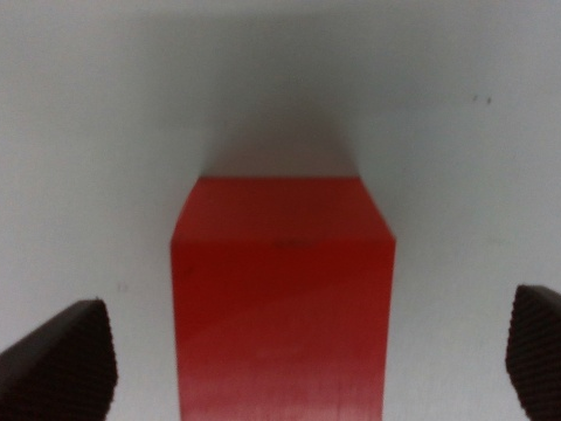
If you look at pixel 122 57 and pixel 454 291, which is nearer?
pixel 122 57

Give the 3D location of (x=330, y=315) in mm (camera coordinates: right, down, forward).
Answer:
(12, 25, 124)

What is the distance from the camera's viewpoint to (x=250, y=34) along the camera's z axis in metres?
0.15

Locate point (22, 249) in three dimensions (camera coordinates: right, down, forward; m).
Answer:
(-0.082, 0.012, 0.171)

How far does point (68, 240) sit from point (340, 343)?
0.10m

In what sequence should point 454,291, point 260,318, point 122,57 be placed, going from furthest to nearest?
point 454,291 → point 122,57 → point 260,318

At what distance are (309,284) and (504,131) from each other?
0.08 meters

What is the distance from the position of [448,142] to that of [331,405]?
0.275 feet

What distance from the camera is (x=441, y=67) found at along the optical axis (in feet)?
0.50

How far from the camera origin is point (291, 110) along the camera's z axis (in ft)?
0.52

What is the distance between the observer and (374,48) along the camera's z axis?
152 mm

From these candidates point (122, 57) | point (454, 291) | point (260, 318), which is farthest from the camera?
point (454, 291)

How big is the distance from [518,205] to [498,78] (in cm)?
4.0

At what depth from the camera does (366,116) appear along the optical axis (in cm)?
15.8

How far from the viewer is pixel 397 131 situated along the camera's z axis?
15.9 centimetres

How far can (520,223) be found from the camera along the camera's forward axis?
0.17m

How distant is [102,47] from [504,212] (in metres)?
0.13

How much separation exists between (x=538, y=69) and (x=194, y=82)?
0.10m

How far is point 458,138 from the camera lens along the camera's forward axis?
159 millimetres

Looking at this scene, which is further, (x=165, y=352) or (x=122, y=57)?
(x=165, y=352)

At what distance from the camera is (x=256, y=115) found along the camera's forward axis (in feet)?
0.52

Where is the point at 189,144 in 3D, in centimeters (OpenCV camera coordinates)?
(-2.7, -2.0, 16.1)

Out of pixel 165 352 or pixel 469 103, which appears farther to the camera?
pixel 165 352
